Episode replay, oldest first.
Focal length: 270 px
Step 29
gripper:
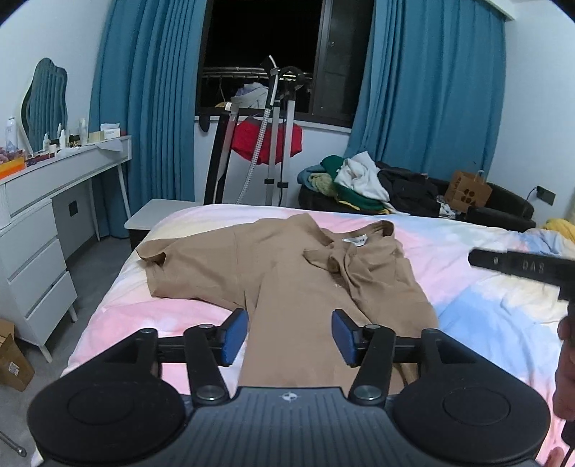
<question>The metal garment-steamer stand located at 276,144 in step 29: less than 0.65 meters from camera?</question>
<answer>No.</answer>
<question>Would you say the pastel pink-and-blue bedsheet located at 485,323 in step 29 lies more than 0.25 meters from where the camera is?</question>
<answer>Yes.</answer>
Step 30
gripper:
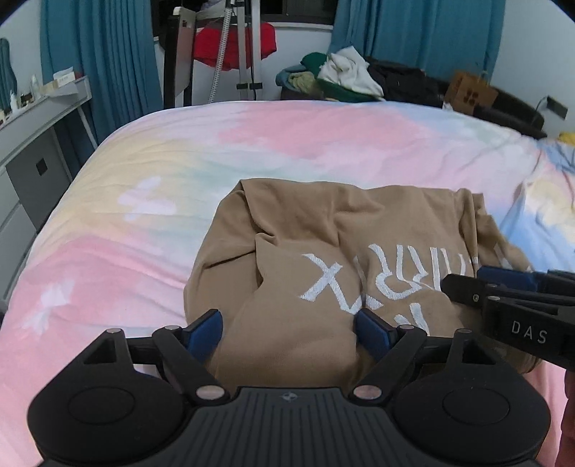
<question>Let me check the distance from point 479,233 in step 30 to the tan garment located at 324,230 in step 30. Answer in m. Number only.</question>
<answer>0.15</answer>
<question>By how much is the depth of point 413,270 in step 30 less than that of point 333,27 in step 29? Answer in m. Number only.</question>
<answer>1.29</answer>
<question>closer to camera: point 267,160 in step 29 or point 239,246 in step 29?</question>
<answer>point 239,246 in step 29</answer>
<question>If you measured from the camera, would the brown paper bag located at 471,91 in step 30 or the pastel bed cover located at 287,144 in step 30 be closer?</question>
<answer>pastel bed cover</answer>
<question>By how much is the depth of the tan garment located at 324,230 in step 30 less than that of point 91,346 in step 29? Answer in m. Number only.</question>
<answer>0.08</answer>
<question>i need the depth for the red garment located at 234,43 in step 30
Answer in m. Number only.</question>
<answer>0.94</answer>
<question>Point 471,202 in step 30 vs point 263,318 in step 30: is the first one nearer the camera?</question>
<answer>No.</answer>
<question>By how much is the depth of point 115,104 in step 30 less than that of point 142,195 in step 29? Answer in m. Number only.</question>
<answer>0.48</answer>
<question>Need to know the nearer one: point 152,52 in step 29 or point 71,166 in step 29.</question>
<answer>point 71,166 in step 29</answer>
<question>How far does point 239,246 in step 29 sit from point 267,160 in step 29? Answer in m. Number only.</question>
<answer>1.07</answer>
